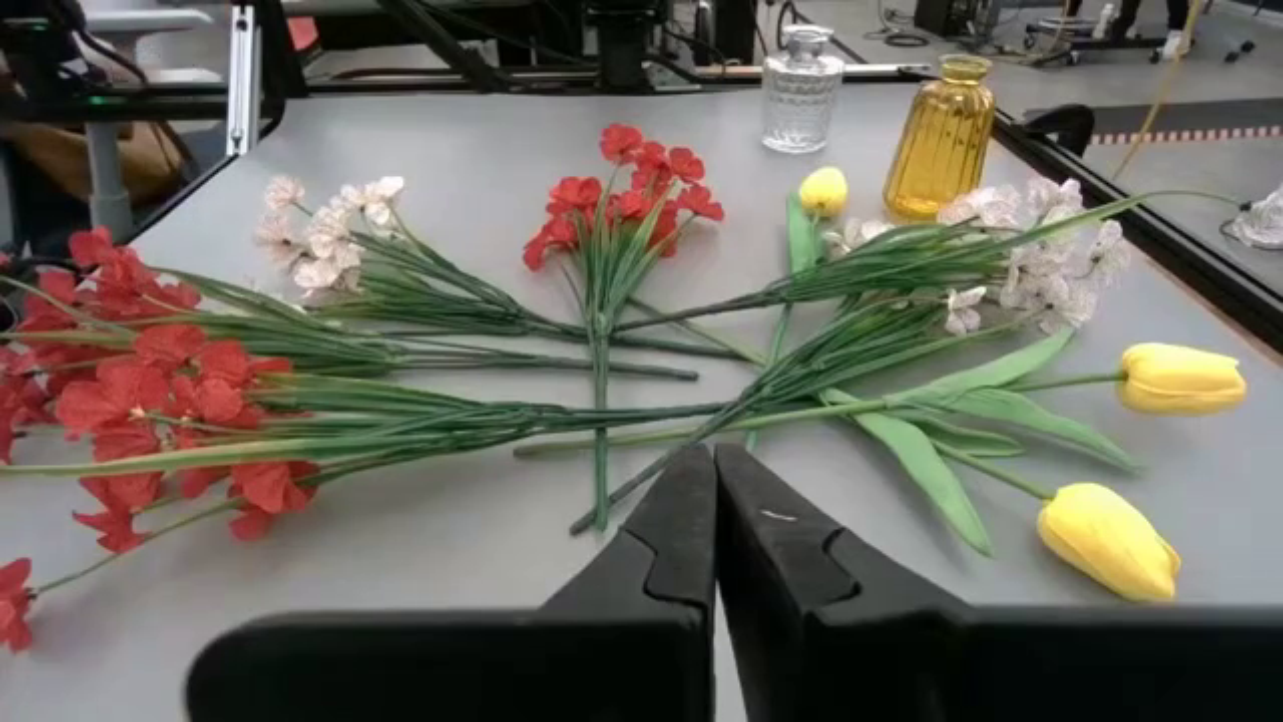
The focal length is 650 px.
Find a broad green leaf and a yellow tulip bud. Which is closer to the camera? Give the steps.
Broad green leaf: pixel (1005, 370), depth: about 33.4 cm
Yellow tulip bud: pixel (1093, 528), depth: about 24.3 cm
Depths: 24.3 < 33.4
Closer to the camera: yellow tulip bud
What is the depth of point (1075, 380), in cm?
33.8
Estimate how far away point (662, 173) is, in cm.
42.7
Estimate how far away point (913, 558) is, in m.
0.257
